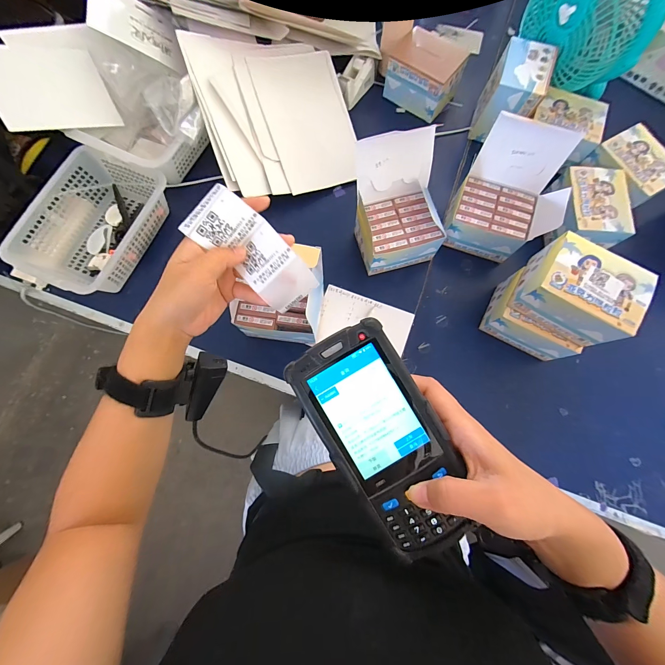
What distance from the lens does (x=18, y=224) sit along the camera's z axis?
1.739 ft

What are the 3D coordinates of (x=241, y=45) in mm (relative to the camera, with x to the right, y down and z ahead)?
(-187, -587, 609)

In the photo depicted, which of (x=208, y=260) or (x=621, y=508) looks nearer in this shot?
(x=208, y=260)

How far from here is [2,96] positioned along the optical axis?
505mm

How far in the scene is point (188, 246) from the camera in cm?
24.7

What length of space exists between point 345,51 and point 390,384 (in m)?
0.822

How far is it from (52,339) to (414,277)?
4.980 ft

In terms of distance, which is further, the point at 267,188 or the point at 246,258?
the point at 267,188

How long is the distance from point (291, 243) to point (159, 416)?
0.201 meters

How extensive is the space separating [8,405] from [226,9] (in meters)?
1.567

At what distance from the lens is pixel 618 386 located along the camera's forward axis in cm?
56.6

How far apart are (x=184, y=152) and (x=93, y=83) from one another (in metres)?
0.211

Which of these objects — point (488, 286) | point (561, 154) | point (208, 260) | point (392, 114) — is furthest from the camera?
point (392, 114)

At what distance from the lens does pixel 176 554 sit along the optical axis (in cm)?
123.6

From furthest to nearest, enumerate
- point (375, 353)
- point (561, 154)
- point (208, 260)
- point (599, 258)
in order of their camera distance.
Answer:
point (561, 154), point (599, 258), point (208, 260), point (375, 353)

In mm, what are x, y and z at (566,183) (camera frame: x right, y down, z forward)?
(449, -286, 573)

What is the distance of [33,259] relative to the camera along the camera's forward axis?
55.6 cm

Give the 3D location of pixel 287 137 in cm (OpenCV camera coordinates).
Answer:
(-9.4, -40.7, 62.1)

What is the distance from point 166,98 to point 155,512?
1.410 meters

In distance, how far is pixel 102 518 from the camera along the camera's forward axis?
0.247m

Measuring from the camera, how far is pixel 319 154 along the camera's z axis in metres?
0.636

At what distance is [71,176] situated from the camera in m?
0.574
